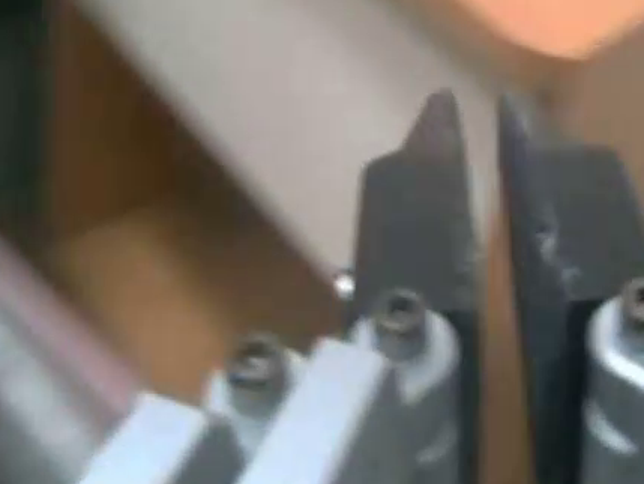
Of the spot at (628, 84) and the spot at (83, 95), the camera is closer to the spot at (628, 84).
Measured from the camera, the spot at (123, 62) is 0.654 metres away.
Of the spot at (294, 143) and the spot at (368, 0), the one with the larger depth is the spot at (294, 143).
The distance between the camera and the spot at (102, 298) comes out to 0.668 metres.
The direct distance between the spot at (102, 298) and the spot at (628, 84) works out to 0.470 metres.
